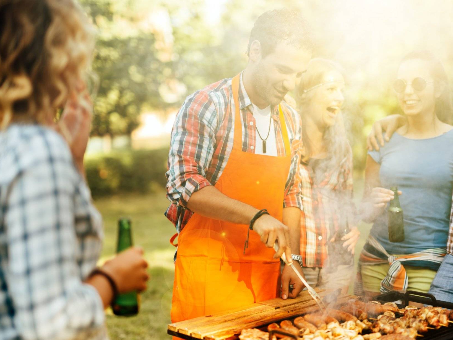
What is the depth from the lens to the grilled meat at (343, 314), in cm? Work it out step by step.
Edge pixels: (328, 311), (355, 321)
Real size across the view ≈ 16.6 cm
Size in the image = sqrt((355 - 328)^2 + (321 - 311)^2) = 29 px
Focal length ≈ 470 px
Distance from the camera = focal length * real size / size in the image = 470 * 16.6 / 29 = 269.0 cm
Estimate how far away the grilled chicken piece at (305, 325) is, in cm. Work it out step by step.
Edge pixels: (294, 318), (314, 332)
Real size across the view ≈ 12.7 cm
Size in the image = sqrt((314 - 294)^2 + (332 - 318)^2) = 24 px
Distance from the camera = focal length * real size / size in the image = 470 * 12.7 / 24 = 248.7 cm
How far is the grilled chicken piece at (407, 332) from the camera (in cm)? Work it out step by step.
Edge pixels: (395, 329), (417, 335)
Real size across the view ≈ 11.9 cm
Size in the image = sqrt((417 - 395)^2 + (335 - 329)^2) = 23 px
Distance from the camera = focal length * real size / size in the image = 470 * 11.9 / 23 = 243.2 cm
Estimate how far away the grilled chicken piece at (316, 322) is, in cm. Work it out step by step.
Edge pixels: (305, 314), (325, 328)
Real size across the view ≈ 13.5 cm
Size in the image = sqrt((325 - 305)^2 + (328 - 314)^2) = 24 px
Distance from the camera = focal length * real size / size in the image = 470 * 13.5 / 24 = 264.4 cm
